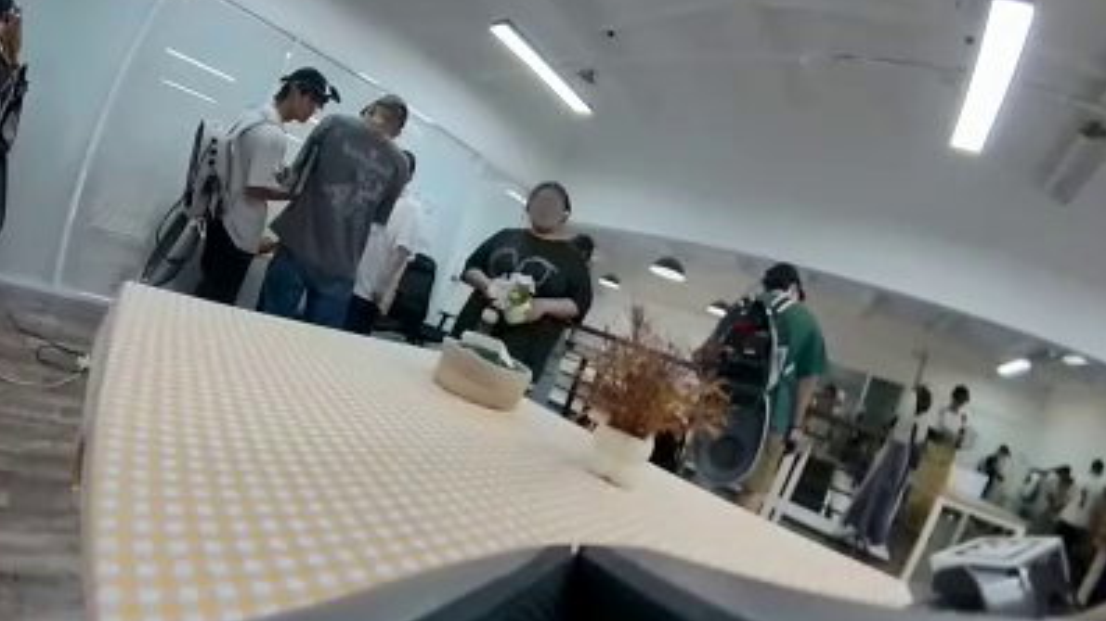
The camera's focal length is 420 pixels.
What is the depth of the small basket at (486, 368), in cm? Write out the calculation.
Actual size ≈ 17.4 cm
Edges: (439, 364), (524, 391)
Size in the image = √((524 − 439)² + (391 − 364)²) = 89 px
Distance from the camera = focal length × actual size ÷ size in the image = 420 × 17.4 ÷ 89 = 82.1 cm
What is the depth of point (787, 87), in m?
3.132
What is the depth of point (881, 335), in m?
4.118
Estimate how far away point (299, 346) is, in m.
0.669
